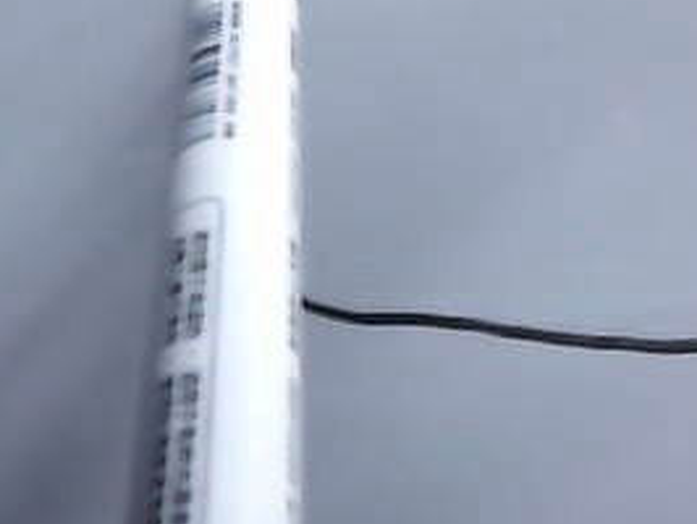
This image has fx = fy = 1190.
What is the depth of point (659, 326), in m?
0.184
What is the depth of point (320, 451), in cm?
20.9
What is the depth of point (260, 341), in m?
0.106
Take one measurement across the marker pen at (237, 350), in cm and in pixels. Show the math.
Real size ≈ 1.3 cm
Edges: (157, 342), (298, 356)
Size in pixels = √((298 − 157)² + (356 − 342)²) = 142 px
